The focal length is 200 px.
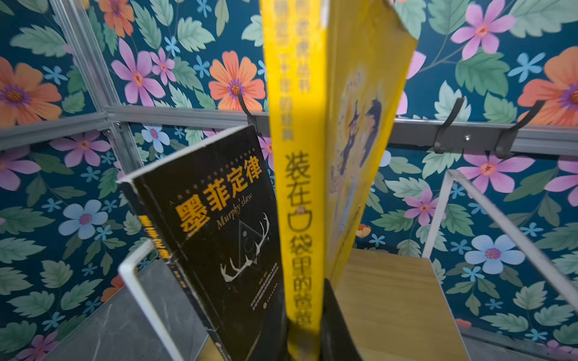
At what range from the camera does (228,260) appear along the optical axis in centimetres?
20.5

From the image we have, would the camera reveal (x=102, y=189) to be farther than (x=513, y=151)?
Yes

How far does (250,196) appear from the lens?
0.243 meters

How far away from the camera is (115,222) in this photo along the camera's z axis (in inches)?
21.69

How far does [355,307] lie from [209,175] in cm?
23.8

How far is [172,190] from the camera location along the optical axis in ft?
0.515

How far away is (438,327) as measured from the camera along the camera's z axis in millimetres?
244

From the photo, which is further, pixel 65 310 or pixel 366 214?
pixel 65 310

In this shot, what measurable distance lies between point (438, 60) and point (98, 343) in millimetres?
789

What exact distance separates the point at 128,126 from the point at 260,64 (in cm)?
40.7

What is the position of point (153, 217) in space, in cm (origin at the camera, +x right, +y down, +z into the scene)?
(-10.5, 2.9, 14.3)

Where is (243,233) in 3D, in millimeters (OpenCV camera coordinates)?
(-65, 62, 229)

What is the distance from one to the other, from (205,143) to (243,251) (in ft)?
0.383

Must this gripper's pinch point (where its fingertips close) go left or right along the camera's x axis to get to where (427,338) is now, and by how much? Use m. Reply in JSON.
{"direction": "right", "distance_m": 0.145}

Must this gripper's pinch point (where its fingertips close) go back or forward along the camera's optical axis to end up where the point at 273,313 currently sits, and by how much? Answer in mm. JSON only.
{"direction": "back", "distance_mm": 23}

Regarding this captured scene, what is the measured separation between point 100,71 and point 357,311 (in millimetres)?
672

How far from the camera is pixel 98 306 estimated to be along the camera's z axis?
20.99 inches

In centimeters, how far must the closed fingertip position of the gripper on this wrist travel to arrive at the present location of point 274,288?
20.6

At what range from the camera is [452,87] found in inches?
11.69

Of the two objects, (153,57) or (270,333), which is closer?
(270,333)

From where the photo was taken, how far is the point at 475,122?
0.293 m

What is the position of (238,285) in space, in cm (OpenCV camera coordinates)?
(-6.8, 11.2, 21.8)

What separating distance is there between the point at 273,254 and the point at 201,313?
0.113 meters

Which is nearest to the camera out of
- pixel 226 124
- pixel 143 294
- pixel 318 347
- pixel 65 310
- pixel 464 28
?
pixel 318 347

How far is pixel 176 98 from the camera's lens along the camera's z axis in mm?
438

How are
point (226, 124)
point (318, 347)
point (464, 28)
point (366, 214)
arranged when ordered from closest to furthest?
point (318, 347)
point (464, 28)
point (226, 124)
point (366, 214)

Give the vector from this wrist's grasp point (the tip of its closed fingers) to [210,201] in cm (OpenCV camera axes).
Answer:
(-8.5, -2.6, 9.6)
